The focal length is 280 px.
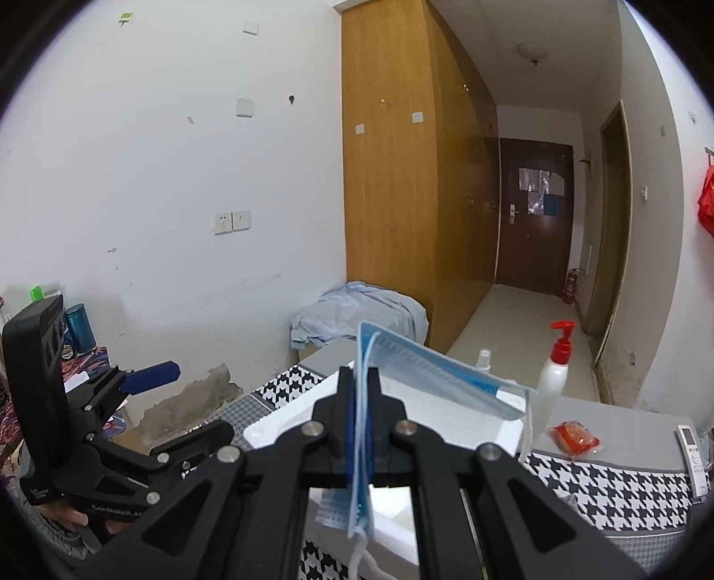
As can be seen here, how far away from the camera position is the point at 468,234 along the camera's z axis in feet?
6.110

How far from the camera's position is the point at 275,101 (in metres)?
1.007

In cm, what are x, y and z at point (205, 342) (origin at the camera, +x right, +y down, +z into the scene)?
(-65.6, 16.9, 104.8)

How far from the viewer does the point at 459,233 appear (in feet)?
5.445

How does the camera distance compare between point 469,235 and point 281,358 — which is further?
point 469,235

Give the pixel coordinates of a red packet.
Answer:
(576,437)

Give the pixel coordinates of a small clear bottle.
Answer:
(484, 357)

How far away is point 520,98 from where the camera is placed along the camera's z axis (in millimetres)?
2229

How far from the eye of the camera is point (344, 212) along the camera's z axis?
5.252 feet

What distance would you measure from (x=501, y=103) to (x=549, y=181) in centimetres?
123.1

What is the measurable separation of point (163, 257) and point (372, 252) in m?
1.114

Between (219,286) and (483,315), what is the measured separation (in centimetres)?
240.1

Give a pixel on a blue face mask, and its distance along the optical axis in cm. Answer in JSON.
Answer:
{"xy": [429, 370], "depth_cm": 14.0}

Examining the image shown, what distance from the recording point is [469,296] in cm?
223.2

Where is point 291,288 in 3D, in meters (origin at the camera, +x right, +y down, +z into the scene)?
(-0.341, -0.079, 1.391)

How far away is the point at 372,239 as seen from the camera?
1.554 meters

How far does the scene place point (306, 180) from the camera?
130.6cm

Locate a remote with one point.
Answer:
(692, 451)

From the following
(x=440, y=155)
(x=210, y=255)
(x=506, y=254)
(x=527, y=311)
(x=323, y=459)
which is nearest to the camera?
(x=323, y=459)

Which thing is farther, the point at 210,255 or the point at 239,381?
the point at 239,381

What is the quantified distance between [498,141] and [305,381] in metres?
3.776
